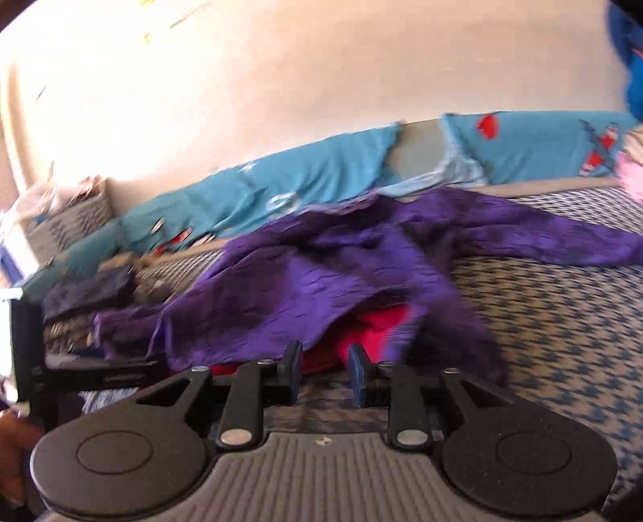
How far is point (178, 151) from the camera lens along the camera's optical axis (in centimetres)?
74.0

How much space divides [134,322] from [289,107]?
1.911 ft

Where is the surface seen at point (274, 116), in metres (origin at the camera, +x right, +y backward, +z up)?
(-0.119, -0.653, 0.401)

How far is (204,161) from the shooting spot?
74.3cm

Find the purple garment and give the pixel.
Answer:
[321,281]

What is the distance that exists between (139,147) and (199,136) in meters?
0.24

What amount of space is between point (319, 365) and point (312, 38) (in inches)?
27.64

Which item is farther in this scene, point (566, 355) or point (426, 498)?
point (566, 355)

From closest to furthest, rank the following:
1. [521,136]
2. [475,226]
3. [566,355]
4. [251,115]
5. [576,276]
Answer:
[566,355]
[576,276]
[475,226]
[521,136]
[251,115]

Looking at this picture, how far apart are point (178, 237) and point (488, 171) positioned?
77.3 centimetres

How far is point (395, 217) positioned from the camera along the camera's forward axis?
0.46m

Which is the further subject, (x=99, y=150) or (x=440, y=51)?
(x=99, y=150)

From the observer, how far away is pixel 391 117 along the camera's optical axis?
23.78 inches

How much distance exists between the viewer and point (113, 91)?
660 mm

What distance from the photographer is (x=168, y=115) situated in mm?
688

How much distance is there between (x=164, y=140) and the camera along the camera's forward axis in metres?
0.73

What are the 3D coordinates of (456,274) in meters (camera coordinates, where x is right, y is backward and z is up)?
(0.161, -0.339, 0.007)

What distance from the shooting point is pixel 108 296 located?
446 millimetres
